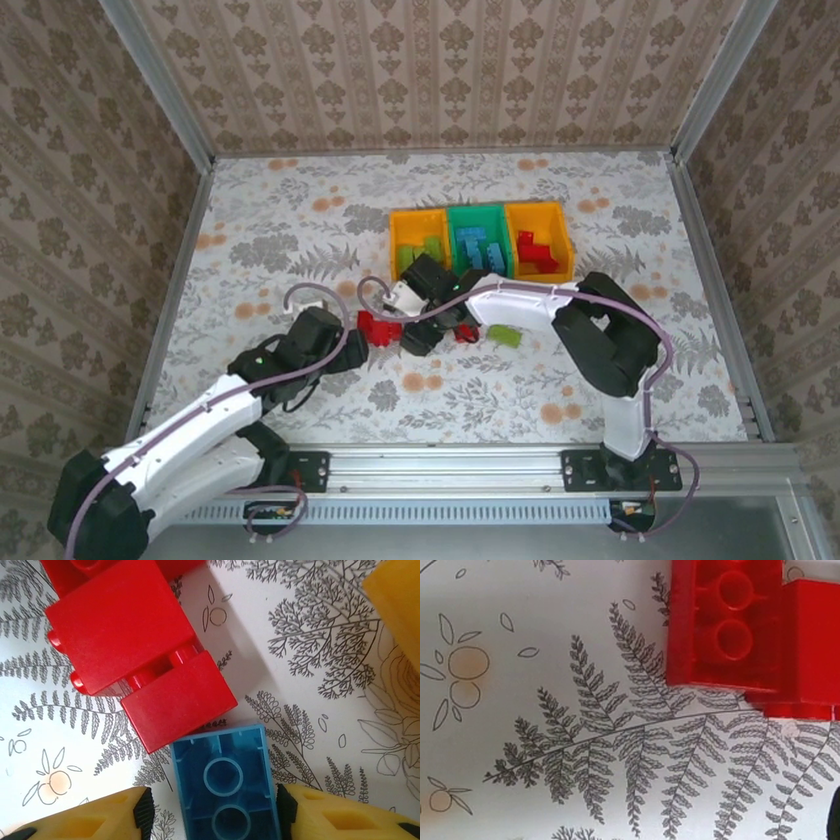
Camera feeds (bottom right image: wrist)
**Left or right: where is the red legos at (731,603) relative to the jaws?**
Right.

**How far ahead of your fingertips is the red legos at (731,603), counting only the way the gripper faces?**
7.4 centimeters.

